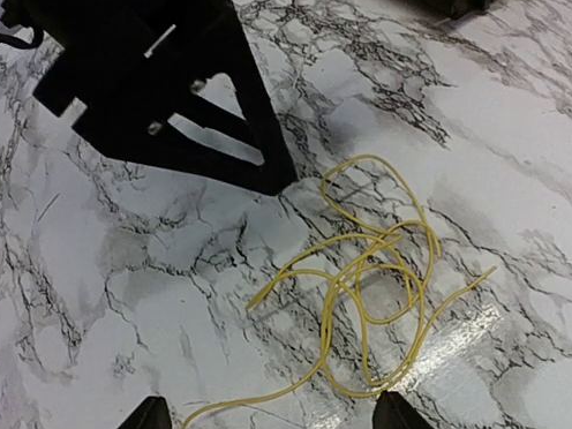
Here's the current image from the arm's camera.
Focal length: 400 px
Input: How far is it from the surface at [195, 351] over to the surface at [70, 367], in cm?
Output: 8.7 centimeters.
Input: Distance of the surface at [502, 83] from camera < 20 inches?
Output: Yes.
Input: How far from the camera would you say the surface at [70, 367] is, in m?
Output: 0.210 meters.
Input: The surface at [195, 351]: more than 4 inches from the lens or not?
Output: Yes.
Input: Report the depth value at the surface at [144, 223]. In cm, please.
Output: 25.0 centimeters.
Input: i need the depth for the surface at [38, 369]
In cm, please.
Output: 21.2 centimeters.
